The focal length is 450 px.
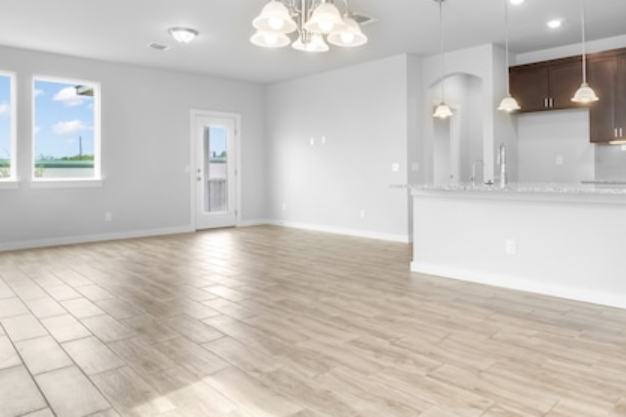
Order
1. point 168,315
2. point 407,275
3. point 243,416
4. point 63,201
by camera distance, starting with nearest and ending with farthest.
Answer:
point 243,416 < point 168,315 < point 407,275 < point 63,201

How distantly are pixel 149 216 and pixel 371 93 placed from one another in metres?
4.37

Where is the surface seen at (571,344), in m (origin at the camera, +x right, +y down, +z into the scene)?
(1.66, 0.86, 2.80)

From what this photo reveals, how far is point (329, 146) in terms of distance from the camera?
804 centimetres

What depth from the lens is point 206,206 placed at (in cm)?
876

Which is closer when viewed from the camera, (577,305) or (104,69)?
(577,305)

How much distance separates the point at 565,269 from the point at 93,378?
3558mm

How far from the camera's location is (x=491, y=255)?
4.23 m

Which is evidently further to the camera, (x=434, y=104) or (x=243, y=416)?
(x=434, y=104)

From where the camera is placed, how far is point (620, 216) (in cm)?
339

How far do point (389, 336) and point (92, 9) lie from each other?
4.67m

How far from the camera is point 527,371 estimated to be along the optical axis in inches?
97.3

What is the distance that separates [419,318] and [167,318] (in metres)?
1.91

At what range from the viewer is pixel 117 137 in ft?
25.0

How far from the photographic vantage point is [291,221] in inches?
352

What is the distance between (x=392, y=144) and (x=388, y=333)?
4.34 m

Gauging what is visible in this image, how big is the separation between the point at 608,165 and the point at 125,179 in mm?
7429

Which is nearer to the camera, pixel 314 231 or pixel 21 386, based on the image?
pixel 21 386

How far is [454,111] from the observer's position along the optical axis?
8213 millimetres

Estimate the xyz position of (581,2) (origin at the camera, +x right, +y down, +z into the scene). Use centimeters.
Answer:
(286, -220, 433)

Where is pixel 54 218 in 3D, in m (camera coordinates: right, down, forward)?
(-3.85, 0.11, 7.17)

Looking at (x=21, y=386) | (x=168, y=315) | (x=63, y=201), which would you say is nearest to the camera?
(x=21, y=386)

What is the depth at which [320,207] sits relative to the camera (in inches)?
326
